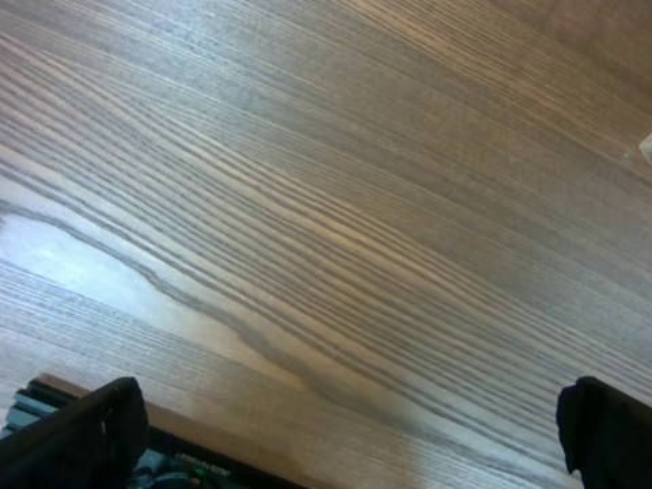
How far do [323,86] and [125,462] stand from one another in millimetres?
270

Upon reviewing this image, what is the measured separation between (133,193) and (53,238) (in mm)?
70

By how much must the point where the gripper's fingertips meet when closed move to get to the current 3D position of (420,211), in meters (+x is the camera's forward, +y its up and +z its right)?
(0.230, 0.059, 0.064)

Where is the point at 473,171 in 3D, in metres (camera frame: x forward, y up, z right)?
(0.317, 0.053, 0.109)

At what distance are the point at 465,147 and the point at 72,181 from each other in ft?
0.934

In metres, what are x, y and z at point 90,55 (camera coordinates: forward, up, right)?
(0.312, 0.130, -0.160)

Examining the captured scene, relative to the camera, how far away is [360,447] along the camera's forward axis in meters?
0.368

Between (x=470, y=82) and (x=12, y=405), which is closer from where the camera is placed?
(x=470, y=82)

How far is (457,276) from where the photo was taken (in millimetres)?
334

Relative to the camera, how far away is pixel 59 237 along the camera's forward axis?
340mm

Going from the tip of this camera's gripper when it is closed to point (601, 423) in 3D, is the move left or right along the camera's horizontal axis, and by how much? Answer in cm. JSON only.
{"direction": "right", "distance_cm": 4.7}

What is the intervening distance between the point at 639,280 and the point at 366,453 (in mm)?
263

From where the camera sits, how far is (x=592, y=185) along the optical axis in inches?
12.40

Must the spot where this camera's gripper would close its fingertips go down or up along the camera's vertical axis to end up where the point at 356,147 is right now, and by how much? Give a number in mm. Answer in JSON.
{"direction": "up", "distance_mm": 104}

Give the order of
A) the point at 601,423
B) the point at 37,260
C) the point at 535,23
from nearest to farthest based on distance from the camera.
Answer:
the point at 601,423 < the point at 535,23 < the point at 37,260

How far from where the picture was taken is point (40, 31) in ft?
1.019

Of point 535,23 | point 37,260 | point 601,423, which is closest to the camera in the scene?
point 601,423

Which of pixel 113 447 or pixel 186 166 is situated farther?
pixel 186 166

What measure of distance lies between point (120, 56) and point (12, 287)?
0.191 m

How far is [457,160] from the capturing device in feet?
1.037

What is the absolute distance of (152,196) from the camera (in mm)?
331

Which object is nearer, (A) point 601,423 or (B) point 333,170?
(A) point 601,423

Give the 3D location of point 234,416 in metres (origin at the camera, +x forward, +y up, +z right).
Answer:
(0.366, -0.141, -0.074)

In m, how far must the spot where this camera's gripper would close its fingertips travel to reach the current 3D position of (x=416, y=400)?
0.287

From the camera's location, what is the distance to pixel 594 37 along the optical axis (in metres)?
0.294

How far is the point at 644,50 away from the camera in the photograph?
29.4 centimetres

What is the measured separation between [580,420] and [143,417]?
0.311 ft
